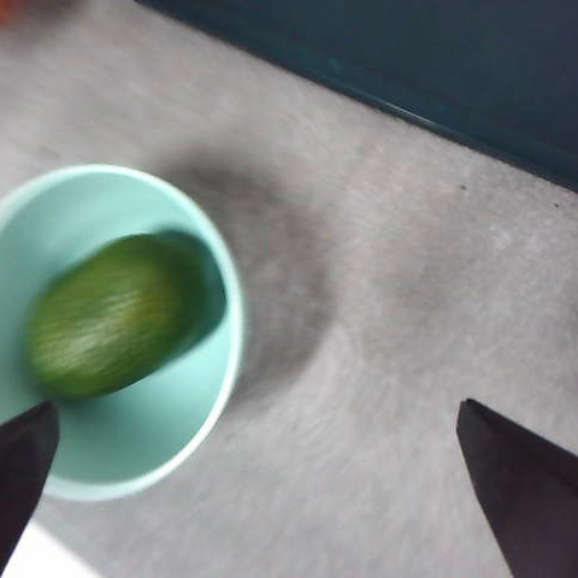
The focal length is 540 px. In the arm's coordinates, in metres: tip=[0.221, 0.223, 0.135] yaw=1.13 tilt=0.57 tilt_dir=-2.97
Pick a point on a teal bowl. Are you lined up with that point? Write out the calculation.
Teal bowl: at (125, 438)
Where the gripper would land: (348, 382)
Offset right in the image ≈ -0.085 m
Offset up in the image ≈ -0.024 m
Image right, in the arm's axes = (cos(yaw), sin(yaw)) = (cos(1.13), sin(1.13)) = (0.427, 0.904)
Image up, in the arm's axes = (-sin(yaw), cos(yaw)) = (-0.904, 0.427)
Move = offset right · image right + offset up · image up = -0.085 · (0.427, 0.904) + (-0.024) · (-0.904, 0.427) = (-0.015, -0.087) m
New position = tip + move = (0.221, 0.223) + (-0.015, -0.087) = (0.206, 0.136) m
Length of the move = √((-0.015)² + (-0.087)²) = 0.088 m
Lined up (within 0.02 m)? 0.088 ≥ 0.02, so no
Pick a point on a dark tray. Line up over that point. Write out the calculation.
Dark tray: at (525, 81)
Where the gripper would land: (348, 382)
Offset right in the image ≈ 0.068 m
Offset up in the image ≈ 0.117 m
Image right, in the arm's axes = (cos(yaw), sin(yaw)) = (cos(1.13), sin(1.13)) = (0.427, 0.904)
Image up, in the arm's axes = (-sin(yaw), cos(yaw)) = (-0.904, 0.427)
Move = offset right · image right + offset up · image up = 0.068 · (0.427, 0.904) + 0.117 · (-0.904, 0.427) = (-0.077, 0.111) m
New position = tip + move = (0.221, 0.223) + (-0.077, 0.111) = (0.144, 0.334) m
Length of the move = √((-0.077)² + 0.111²) = 0.135 m
Lined up before moving (within 0.02 m)? 0.135 ≥ 0.02, so no
